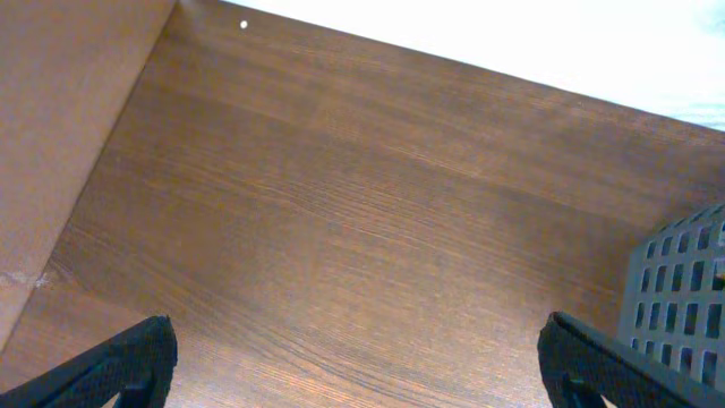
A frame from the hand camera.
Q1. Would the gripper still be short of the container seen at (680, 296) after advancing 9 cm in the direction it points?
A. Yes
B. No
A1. A

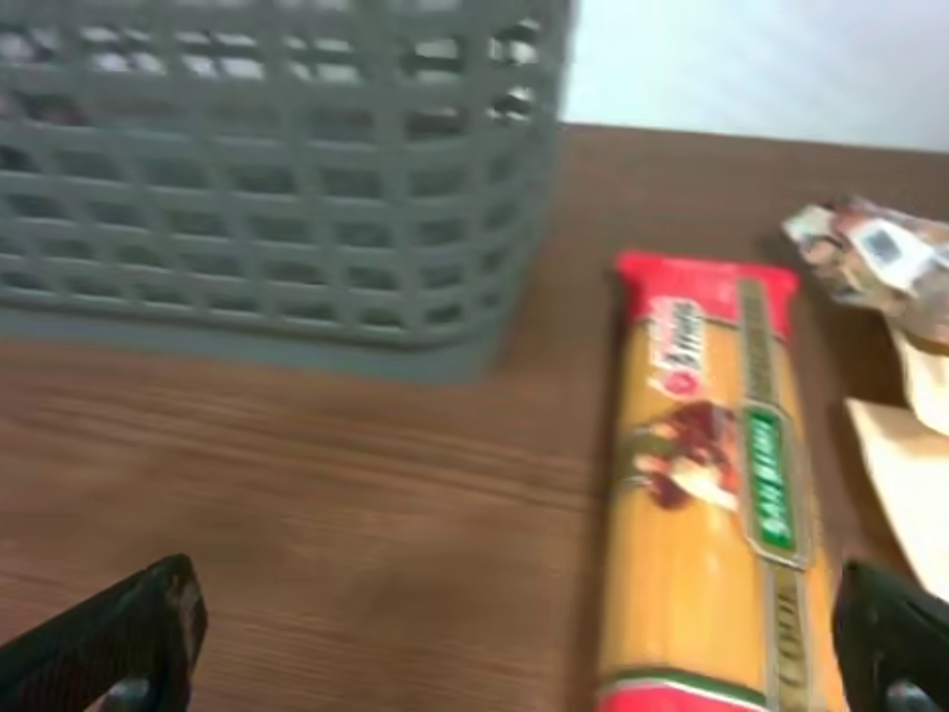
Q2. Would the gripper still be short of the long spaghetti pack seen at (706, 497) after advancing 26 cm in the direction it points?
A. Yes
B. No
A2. B

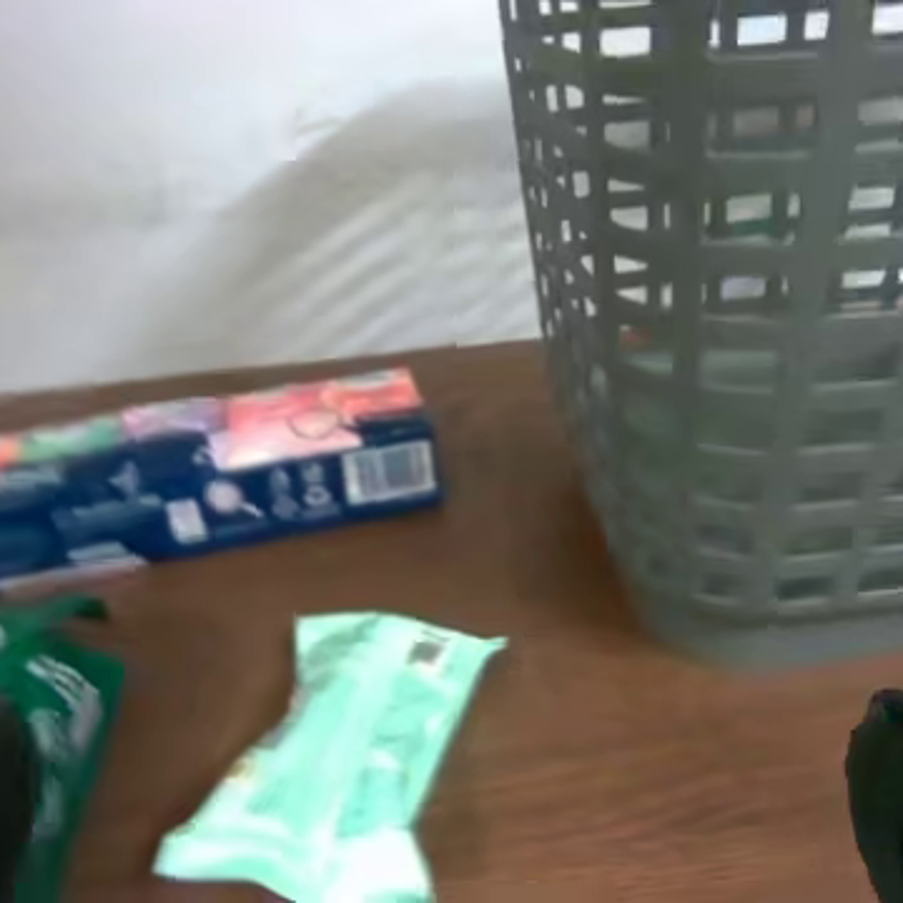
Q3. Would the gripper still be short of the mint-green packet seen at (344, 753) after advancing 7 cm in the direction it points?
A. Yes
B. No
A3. A

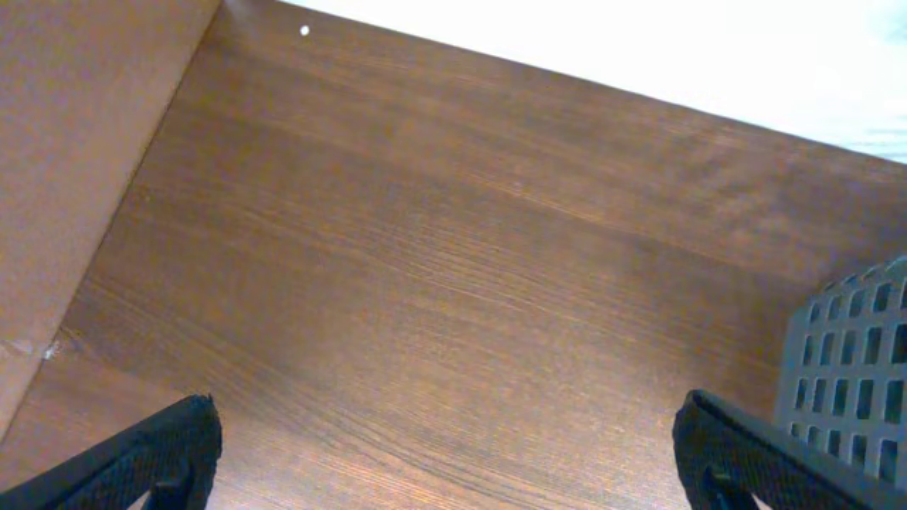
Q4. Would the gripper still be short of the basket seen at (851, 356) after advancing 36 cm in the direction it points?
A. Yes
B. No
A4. B

